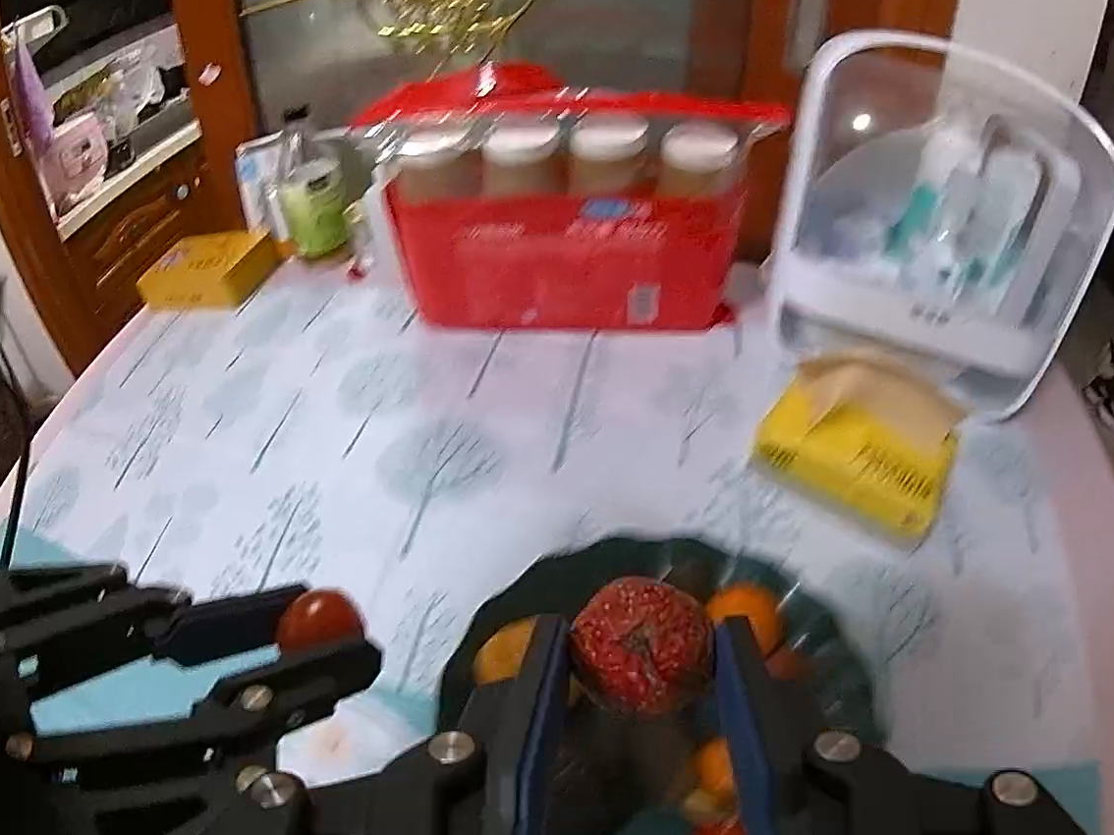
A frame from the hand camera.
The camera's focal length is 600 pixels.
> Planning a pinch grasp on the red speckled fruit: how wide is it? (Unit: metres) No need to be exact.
0.03
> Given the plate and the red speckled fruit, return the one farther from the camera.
plate
